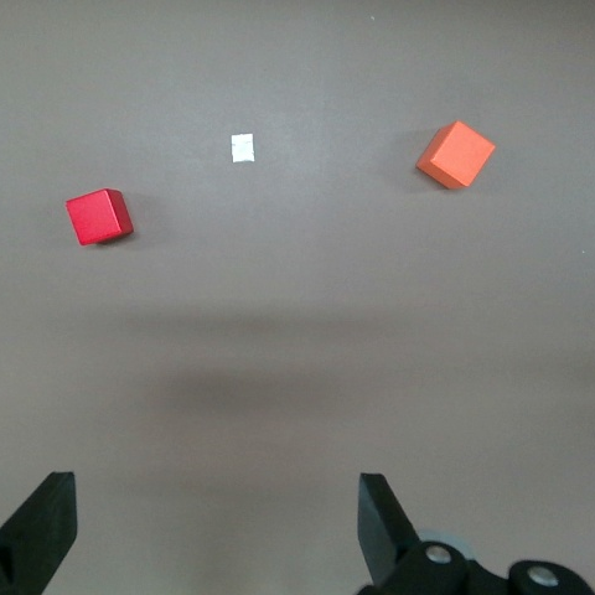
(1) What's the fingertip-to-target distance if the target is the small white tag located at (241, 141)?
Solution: 448mm.
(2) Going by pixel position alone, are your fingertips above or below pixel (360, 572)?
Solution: Above.
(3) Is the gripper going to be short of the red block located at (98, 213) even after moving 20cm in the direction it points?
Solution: Yep.
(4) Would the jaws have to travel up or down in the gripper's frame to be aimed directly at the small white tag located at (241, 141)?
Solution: Up.
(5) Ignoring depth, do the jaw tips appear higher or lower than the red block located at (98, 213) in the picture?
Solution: Lower.
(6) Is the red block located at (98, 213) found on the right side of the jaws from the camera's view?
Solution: Nope.
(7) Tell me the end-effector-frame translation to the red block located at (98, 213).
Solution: Left: 150mm; up: 126mm; forward: 357mm.
